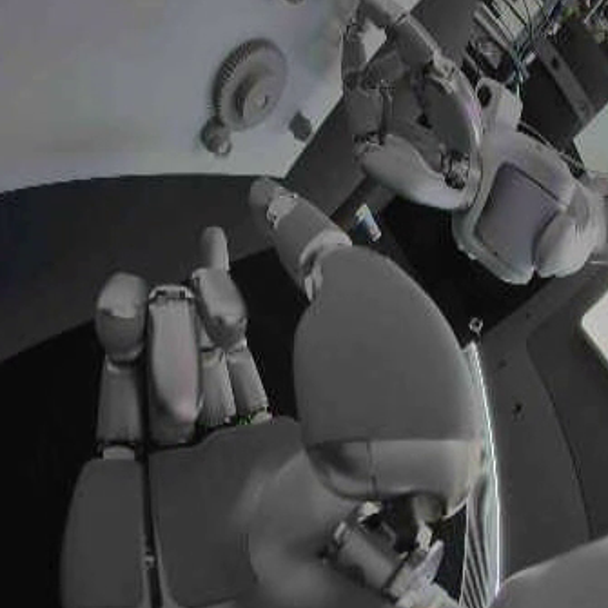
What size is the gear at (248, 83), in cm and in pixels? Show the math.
Real span ≈ 5.6 cm
Edges: (228, 125), (269, 42)
Span in the image = √((269 − 228)² + (125 − 42)²) = 93 px
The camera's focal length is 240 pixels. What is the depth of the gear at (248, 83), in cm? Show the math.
Depth = focal length × real span / span in the image = 240 × 5.6 / 93 = 14.5 cm
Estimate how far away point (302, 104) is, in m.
0.22
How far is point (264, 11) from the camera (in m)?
0.12
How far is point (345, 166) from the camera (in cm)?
48.2
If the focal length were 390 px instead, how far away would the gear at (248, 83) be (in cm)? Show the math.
Depth = focal length × real span / span in the image = 390 × 5.6 / 93 = 23.5 cm
